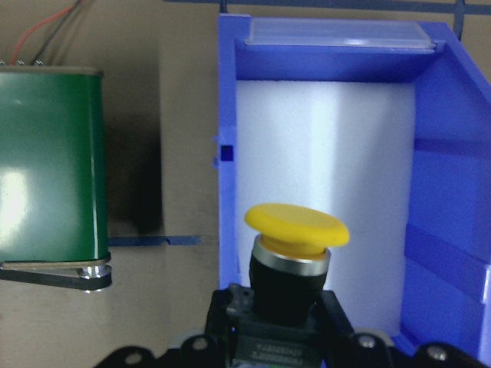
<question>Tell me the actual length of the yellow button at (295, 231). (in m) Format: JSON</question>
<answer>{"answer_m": 0.042}</answer>
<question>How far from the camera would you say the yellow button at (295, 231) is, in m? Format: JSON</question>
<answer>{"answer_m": 0.140}</answer>
